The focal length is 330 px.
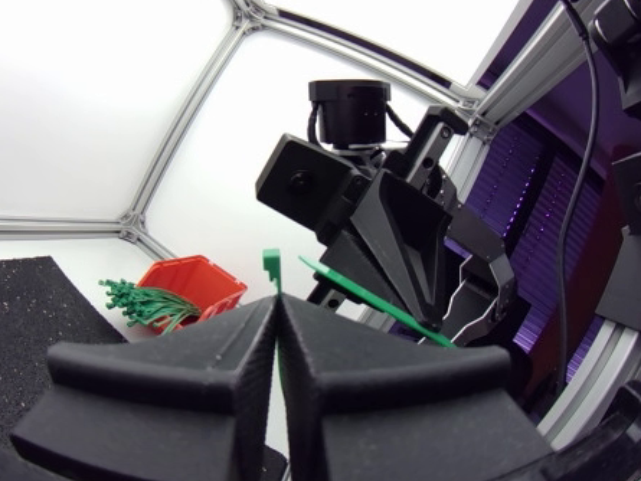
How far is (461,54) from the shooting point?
563 mm

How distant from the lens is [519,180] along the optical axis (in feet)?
7.87

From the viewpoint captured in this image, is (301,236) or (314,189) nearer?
(314,189)

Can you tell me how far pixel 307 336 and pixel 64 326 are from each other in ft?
1.71

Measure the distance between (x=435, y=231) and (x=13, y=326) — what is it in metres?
0.52

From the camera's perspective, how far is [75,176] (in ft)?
1.96

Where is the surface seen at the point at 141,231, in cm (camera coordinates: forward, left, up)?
(85.8, 52.2, 2.1)

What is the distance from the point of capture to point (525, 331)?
2.29 metres

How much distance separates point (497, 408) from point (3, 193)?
2.506ft

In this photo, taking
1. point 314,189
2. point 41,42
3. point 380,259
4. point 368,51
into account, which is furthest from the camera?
point 368,51

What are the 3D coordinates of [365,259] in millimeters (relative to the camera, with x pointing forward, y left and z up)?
(146, -20, -9)

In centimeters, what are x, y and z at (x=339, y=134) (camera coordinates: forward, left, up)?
(24.9, -1.6, 8.3)

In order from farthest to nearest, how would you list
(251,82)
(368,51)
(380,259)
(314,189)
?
(251,82), (368,51), (314,189), (380,259)

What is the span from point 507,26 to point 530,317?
2.59 m

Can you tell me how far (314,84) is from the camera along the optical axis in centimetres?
23.0

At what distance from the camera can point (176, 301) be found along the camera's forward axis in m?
0.61

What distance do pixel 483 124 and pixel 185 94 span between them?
2.659 ft

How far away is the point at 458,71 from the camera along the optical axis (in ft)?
2.07

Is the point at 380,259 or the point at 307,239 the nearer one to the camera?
the point at 380,259

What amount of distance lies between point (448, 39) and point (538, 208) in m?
2.34

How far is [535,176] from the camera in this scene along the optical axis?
2.33 meters

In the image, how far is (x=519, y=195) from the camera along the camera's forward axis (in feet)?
7.90
